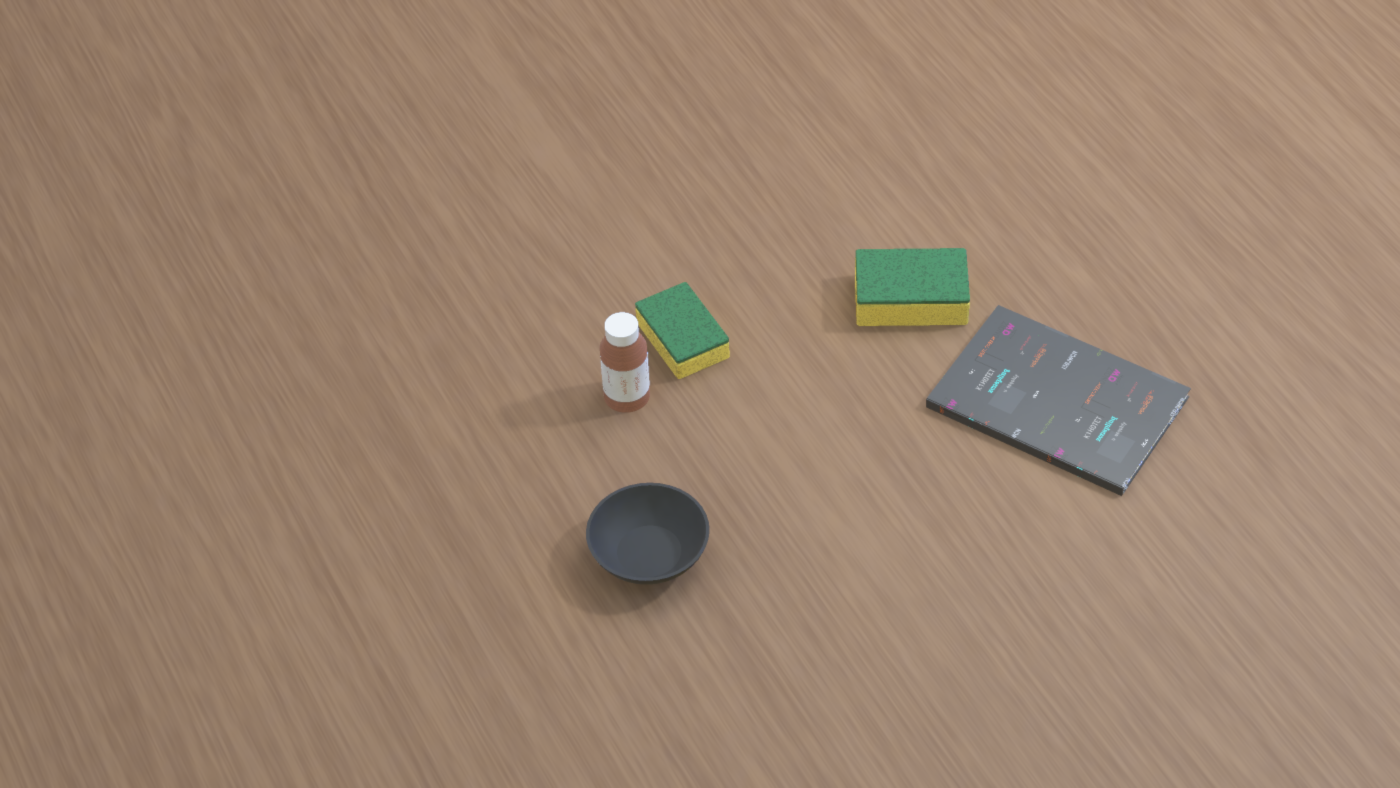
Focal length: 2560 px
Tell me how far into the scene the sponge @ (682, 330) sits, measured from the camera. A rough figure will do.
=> Approx. 2.4 m
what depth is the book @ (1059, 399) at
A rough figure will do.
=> Approx. 2.4 m
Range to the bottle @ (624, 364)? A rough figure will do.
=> Approx. 2.3 m
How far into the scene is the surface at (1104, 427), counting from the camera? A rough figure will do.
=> Approx. 2.3 m
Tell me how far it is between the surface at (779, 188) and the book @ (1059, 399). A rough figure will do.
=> Approx. 0.4 m
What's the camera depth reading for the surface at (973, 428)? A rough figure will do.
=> Approx. 2.4 m
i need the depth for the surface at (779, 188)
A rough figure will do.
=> Approx. 2.6 m
